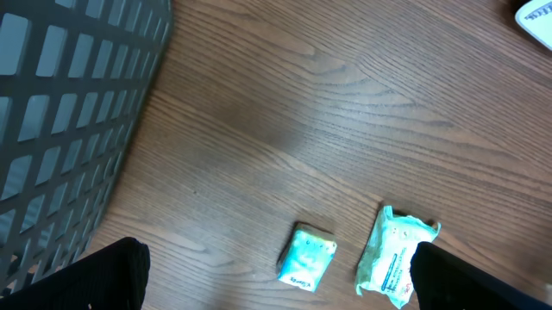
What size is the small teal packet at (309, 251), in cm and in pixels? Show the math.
Real span ~ 7.6 cm
Opposite edges: (293, 285), (320, 230)
Span in the image = sqrt((320 - 293)**2 + (285 - 230)**2) = 61 px
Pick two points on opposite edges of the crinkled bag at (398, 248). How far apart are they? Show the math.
Real span ~ 10.2 cm
Opposite edges: (381, 292), (411, 216)
Span in the image = sqrt((411 - 381)**2 + (292 - 216)**2) = 82 px
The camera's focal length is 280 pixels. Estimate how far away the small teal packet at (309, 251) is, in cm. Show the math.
Depth = focal length * real span / span in the image = 280 * 7.6 / 61 = 34.9 cm
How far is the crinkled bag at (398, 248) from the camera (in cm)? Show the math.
Depth = focal length * real span / span in the image = 280 * 10.2 / 82 = 34.8 cm
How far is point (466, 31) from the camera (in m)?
0.304
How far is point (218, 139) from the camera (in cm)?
33.6
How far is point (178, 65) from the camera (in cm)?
31.7
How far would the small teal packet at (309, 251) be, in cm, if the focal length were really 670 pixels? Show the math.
Depth = focal length * real span / span in the image = 670 * 7.6 / 61 = 83.5 cm
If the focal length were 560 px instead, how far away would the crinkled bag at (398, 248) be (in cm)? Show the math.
Depth = focal length * real span / span in the image = 560 * 10.2 / 82 = 69.7 cm
